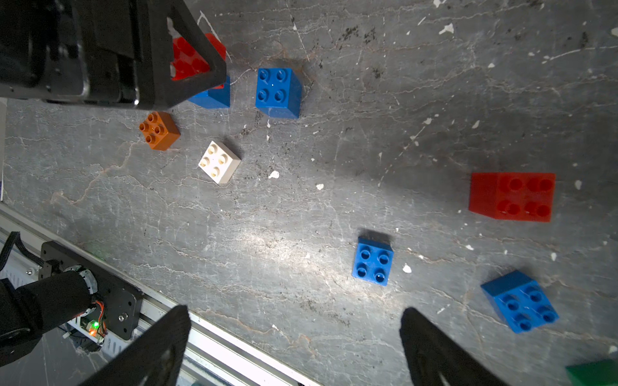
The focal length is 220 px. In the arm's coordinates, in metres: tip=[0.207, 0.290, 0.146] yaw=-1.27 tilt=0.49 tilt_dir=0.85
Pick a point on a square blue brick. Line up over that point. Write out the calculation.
Square blue brick: at (374, 253)
Where the gripper would land: (334, 239)
Error right in the picture ≈ 0.038 m
Error up in the picture ≈ -0.006 m
Picture right, in the arm's axes = (cos(yaw), sin(yaw)) = (cos(-1.27), sin(-1.27)) = (0.296, -0.955)
Picture up, in the arm's axes = (-sin(yaw), cos(yaw)) = (0.955, 0.296)
Move = error right · picture right + error up · picture up = 0.038 · (0.296, -0.955) + (-0.006) · (0.955, 0.296) = (0.006, -0.038) m
New position = tip + move = (0.207, 0.290) + (0.006, -0.038) = (0.213, 0.252) m
Distance to move = √(0.006² + (-0.038)²) = 0.038 m
Lined up before the move (within 0.02 m)? 0.038 ≥ 0.02, so no
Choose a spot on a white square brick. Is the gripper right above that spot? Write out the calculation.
White square brick: at (220, 161)
Where the gripper would land: (334, 239)
Error right in the picture ≈ -0.120 m
Error up in the picture ≈ 0.075 m
Picture right, in the arm's axes = (cos(yaw), sin(yaw)) = (cos(-1.27), sin(-1.27)) = (0.296, -0.955)
Picture up, in the arm's axes = (-sin(yaw), cos(yaw)) = (0.955, 0.296)
Move = error right · picture right + error up · picture up = -0.120 · (0.296, -0.955) + 0.075 · (0.955, 0.296) = (0.036, 0.137) m
New position = tip + move = (0.207, 0.290) + (0.036, 0.137) = (0.243, 0.427) m
Distance to move = √(0.036² + 0.137²) = 0.142 m
Lined up (within 0.02 m)? 0.142 ≥ 0.02, so no
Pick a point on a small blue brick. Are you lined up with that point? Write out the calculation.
Small blue brick: at (520, 302)
Where the gripper would land: (334, 239)
Error right in the picture ≈ 0.148 m
Error up in the picture ≈ -0.031 m
Picture right, in the arm's axes = (cos(yaw), sin(yaw)) = (cos(-1.27), sin(-1.27)) = (0.296, -0.955)
Picture up, in the arm's axes = (-sin(yaw), cos(yaw)) = (0.955, 0.296)
Move = error right · picture right + error up · picture up = 0.148 · (0.296, -0.955) + (-0.031) · (0.955, 0.296) = (0.014, -0.151) m
New position = tip + move = (0.207, 0.290) + (0.014, -0.151) = (0.221, 0.139) m
Distance to move = √(0.014² + (-0.151)²) = 0.152 m
Lined up (within 0.02 m)? 0.152 ≥ 0.02, so no
